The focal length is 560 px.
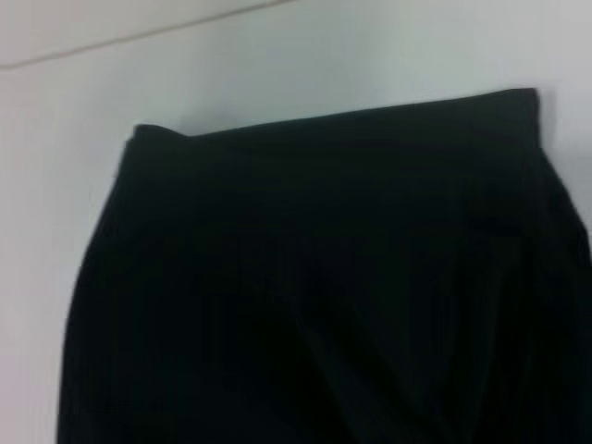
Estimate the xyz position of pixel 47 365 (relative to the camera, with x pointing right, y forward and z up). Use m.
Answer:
(-0.156, 0.347, -0.087)

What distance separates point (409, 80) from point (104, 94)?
0.705 ft

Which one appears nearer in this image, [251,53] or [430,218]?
[430,218]

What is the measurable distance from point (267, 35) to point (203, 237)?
0.129 m

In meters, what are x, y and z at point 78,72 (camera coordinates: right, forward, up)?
(-0.161, 0.408, 0.109)

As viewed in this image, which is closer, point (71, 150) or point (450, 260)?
point (450, 260)

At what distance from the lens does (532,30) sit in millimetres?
271

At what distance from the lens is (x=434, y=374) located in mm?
254

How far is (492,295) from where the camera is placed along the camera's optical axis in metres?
0.251

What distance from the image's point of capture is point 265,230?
30.5 cm

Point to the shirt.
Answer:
[314,278]

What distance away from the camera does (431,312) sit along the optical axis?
0.262 meters

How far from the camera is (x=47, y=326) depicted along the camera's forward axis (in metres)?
0.355

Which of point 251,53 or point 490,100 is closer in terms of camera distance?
point 490,100

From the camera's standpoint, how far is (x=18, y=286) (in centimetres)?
37.6

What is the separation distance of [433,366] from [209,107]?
20.1cm

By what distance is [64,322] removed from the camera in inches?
13.82

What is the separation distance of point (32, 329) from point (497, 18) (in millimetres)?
327
